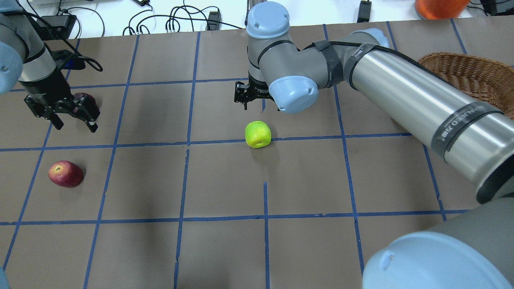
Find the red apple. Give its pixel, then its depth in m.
(63, 173), 0.802 m
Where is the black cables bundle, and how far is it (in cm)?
(172, 20), 118.9 cm
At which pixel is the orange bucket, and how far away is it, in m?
(435, 9), 1.088 m
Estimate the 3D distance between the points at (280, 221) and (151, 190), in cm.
38.9
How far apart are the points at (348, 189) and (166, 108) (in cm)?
64.0
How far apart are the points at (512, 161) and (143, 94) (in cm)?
98.4
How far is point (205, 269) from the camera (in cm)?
74.0
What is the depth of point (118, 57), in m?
1.06
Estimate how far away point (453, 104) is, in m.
0.33
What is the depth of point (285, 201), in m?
0.80
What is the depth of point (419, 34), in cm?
102.5
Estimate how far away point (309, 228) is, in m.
0.77
